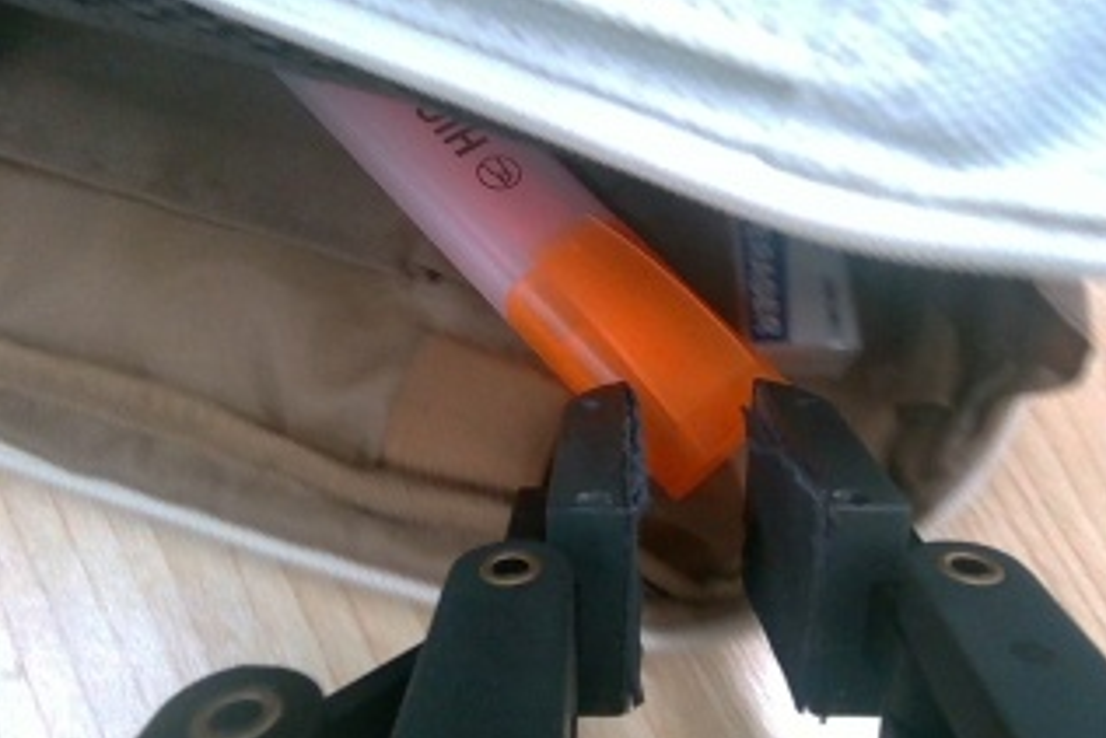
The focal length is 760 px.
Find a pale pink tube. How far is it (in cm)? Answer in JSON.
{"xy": [586, 281], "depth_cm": 9.7}
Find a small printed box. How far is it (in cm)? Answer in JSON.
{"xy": [796, 299], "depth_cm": 12.3}
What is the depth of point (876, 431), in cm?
12.5
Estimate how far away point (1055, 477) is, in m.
0.129
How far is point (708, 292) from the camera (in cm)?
13.1
